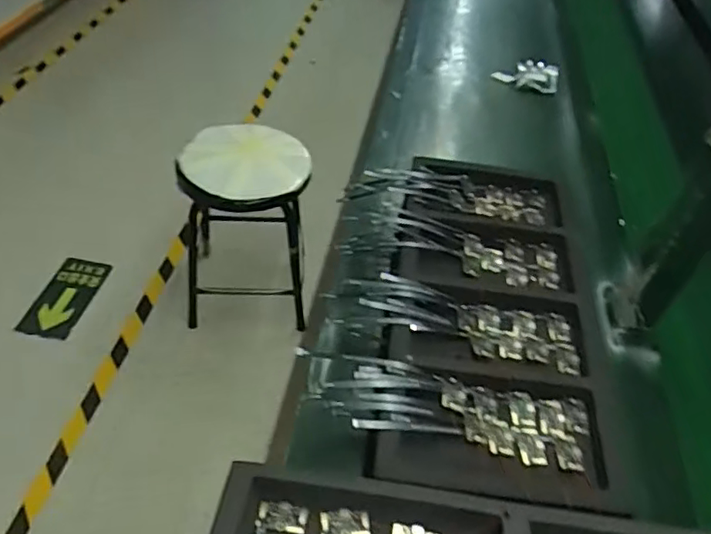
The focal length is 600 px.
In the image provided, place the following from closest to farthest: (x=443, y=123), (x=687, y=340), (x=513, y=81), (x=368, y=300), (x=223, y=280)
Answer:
(x=368, y=300)
(x=687, y=340)
(x=443, y=123)
(x=513, y=81)
(x=223, y=280)

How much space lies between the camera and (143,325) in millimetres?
1636

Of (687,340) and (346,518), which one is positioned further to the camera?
(687,340)

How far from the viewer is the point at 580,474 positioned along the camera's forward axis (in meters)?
0.544

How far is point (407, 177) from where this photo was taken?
0.859 meters

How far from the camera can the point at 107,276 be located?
170.1 centimetres

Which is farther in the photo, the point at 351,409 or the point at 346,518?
the point at 351,409

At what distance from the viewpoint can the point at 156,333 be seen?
1.633 meters

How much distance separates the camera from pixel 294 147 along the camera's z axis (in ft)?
5.119

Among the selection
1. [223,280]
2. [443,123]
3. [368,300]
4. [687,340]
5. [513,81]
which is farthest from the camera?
[223,280]

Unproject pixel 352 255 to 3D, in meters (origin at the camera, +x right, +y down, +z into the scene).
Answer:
(-0.005, -0.015, 0.809)

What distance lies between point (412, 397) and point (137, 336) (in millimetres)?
1222

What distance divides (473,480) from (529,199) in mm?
470

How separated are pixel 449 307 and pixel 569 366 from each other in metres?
0.142

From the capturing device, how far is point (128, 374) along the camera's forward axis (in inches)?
60.50

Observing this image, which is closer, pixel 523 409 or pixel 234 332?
pixel 523 409

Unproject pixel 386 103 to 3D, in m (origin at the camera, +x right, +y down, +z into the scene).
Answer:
(0.065, -0.339, 1.246)

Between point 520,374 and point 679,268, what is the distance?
22.4 cm

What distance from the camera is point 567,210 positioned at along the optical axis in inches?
33.85

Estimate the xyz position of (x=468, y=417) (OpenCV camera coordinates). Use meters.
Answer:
(0.109, 0.145, 0.580)

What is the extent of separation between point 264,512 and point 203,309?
1.272m

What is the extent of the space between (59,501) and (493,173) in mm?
1121

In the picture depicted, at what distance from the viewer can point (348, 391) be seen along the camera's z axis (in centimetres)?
58.1
